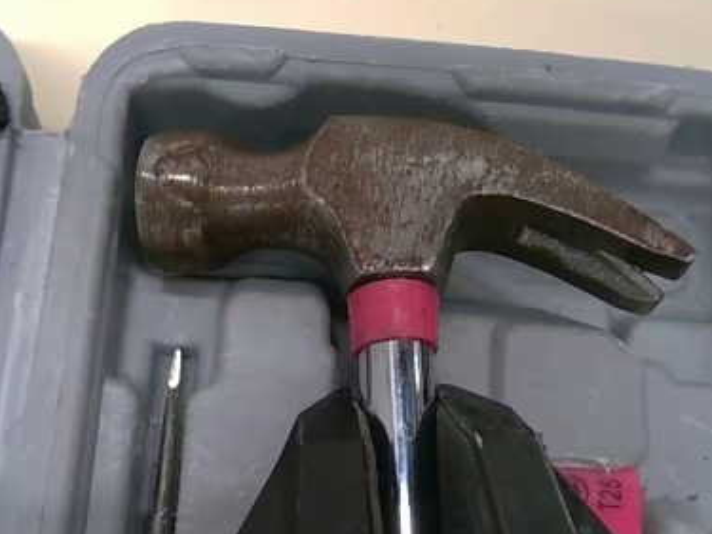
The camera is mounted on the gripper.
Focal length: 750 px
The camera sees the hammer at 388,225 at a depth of 4.0 inches.
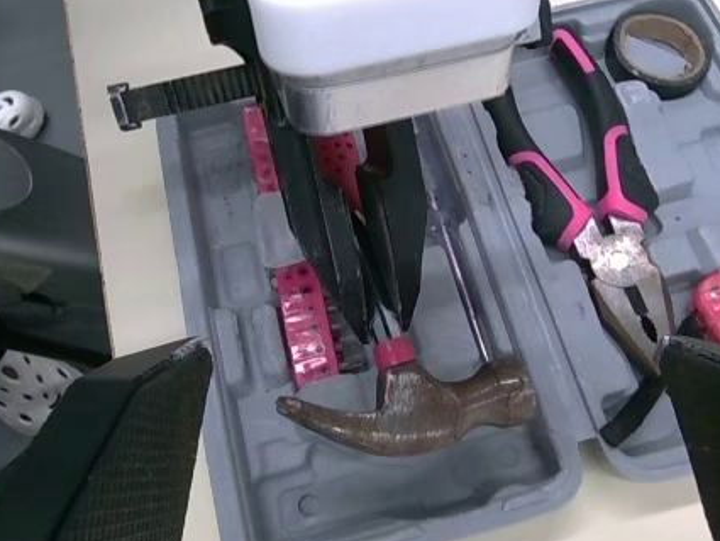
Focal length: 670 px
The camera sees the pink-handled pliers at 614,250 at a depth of 9.5 inches.
